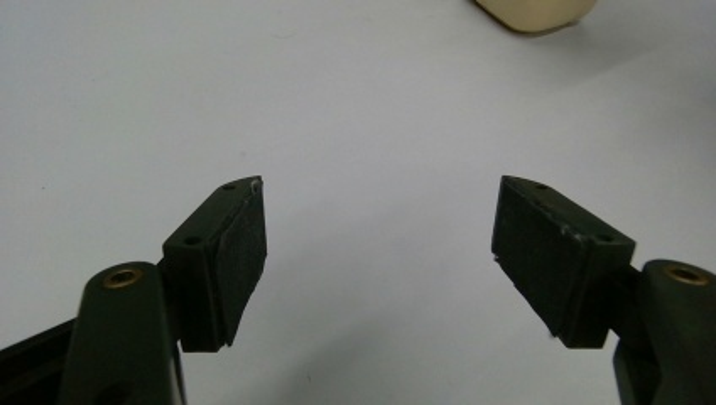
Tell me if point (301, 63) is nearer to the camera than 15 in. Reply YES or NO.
YES
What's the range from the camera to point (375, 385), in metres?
Measured from the camera, point (375, 385) is 0.133 m away.
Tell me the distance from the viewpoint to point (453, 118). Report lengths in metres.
The estimated depth of point (453, 118) from the camera is 0.219 m.
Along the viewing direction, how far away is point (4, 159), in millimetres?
Point (4, 159) lies at roughly 171 mm from the camera.
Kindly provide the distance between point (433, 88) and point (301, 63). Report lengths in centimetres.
The 3D distance between point (433, 88) and point (301, 63) comes to 8.6 cm.
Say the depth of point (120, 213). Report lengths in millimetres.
The estimated depth of point (120, 213) from the camera is 161 mm.
